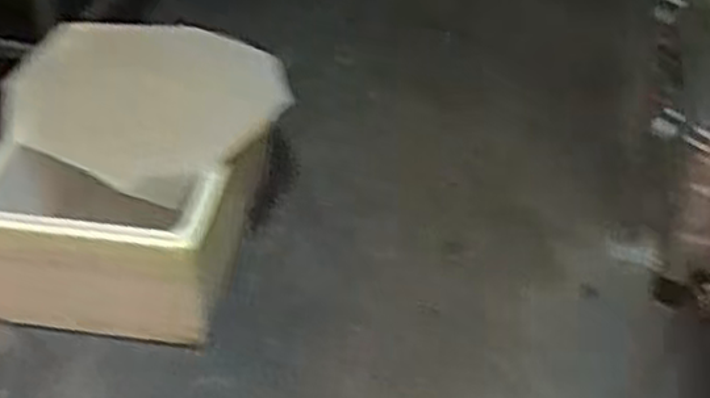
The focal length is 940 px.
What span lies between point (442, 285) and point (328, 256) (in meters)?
0.256

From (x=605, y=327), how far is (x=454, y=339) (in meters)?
0.435

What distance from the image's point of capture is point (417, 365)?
6.092 feet

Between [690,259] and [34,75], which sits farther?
[34,75]

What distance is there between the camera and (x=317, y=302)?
1.940 m

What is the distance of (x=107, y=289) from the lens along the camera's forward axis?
67.74 inches

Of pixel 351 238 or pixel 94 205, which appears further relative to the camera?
pixel 351 238

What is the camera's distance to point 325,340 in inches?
73.27

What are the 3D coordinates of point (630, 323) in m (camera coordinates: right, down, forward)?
(0.618, 0.280, 2.090)

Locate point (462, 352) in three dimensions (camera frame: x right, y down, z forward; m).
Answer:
(0.216, 0.310, 1.878)

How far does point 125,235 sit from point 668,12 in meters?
0.991

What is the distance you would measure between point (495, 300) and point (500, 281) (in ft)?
0.252

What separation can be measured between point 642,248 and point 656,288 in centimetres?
68.4

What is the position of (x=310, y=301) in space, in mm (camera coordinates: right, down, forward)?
(-91, 213, 1939)

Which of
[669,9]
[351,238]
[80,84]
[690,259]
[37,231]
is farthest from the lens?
[351,238]

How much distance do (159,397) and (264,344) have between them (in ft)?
0.771

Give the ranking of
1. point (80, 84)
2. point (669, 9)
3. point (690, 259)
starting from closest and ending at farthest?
point (690, 259), point (669, 9), point (80, 84)

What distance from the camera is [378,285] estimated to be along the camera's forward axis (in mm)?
2005

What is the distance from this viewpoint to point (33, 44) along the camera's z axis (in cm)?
197.0

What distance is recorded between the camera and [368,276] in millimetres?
2020

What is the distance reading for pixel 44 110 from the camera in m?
1.831

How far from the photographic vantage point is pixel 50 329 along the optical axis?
71.67 inches
